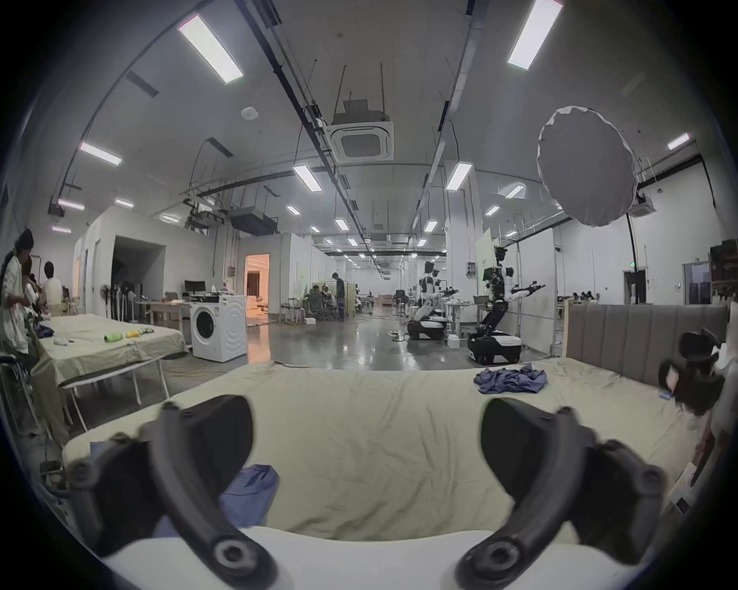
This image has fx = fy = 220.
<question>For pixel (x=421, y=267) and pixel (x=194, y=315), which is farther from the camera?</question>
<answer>pixel (x=421, y=267)</answer>
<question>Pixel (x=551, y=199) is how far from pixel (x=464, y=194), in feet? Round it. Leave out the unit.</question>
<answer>14</answer>
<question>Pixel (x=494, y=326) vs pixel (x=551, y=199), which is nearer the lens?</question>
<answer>pixel (x=494, y=326)</answer>
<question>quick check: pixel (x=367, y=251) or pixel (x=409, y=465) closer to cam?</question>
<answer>pixel (x=409, y=465)</answer>
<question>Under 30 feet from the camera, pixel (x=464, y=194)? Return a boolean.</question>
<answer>True</answer>
